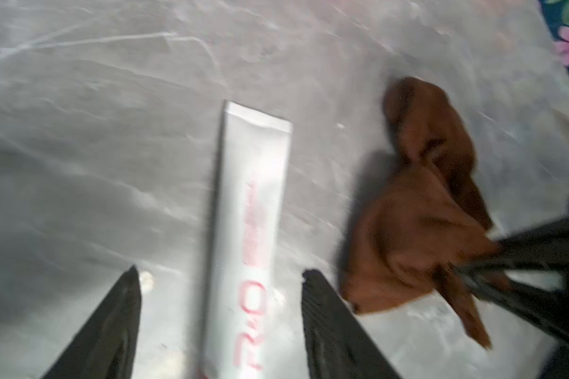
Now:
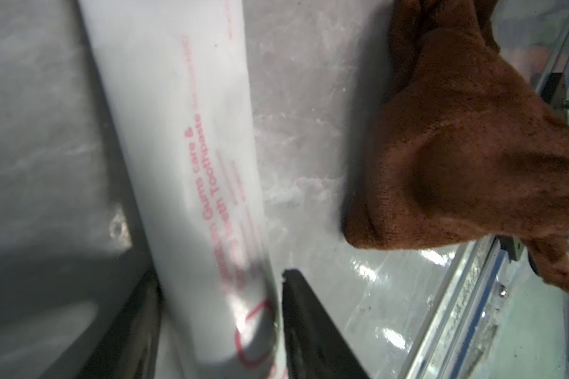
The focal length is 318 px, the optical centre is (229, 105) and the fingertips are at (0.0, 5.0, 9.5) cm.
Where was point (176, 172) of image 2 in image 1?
[238, 197]
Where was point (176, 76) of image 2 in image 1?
[250, 160]
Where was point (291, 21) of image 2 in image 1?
[315, 162]
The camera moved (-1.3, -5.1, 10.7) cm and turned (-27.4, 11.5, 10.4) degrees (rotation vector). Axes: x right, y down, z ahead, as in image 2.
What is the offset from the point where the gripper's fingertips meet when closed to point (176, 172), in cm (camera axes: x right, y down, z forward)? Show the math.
Match in image 1: (238, 197)
Lens distortion: small, but non-square pixels can throw off triangulation
Depth by eye ≈ 8.8 cm
Right of the camera ≈ -1.5 cm
Down from the camera ≈ 1.7 cm
Offset = (right, down, depth) − fingertips = (-1.5, 1.7, 8.8) − (0.0, 5.0, 9.5) = (-1.5, -3.3, -0.7) cm
Between the fingers? no
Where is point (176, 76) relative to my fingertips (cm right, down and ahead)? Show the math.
Match in image 1: (250, 160)
Lens distortion: small, but non-square pixels can throw off triangulation
Depth by eye ≈ 8.9 cm
Right of the camera = (x − centre x) × depth ÷ focal length = (176 − 229) × 8.9 ÷ 318 = -1.5 cm
Down from the camera = (y − centre y) × depth ÷ focal length = (76 − 105) × 8.9 ÷ 318 = -0.8 cm
Offset = (right, down, depth) − fingertips = (-1.5, -0.8, 8.9) − (0.0, 5.0, 9.5) = (-1.5, -5.8, -0.6) cm
Between the fingers? no
